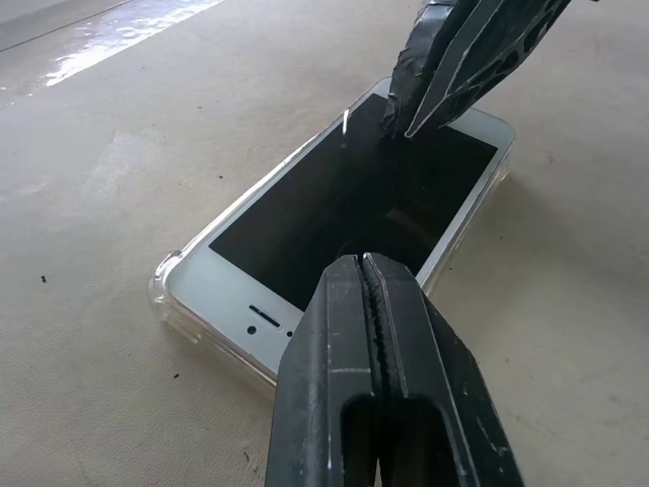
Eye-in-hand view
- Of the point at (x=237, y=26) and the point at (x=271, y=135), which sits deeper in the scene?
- I'd go with the point at (x=237, y=26).
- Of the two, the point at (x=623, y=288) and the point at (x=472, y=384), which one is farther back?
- The point at (x=623, y=288) is further away.
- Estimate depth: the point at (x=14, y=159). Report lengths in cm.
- Roughly 13.6 cm from the viewpoint.
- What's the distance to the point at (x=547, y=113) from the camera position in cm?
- It's roughly 17.5 cm from the lens.
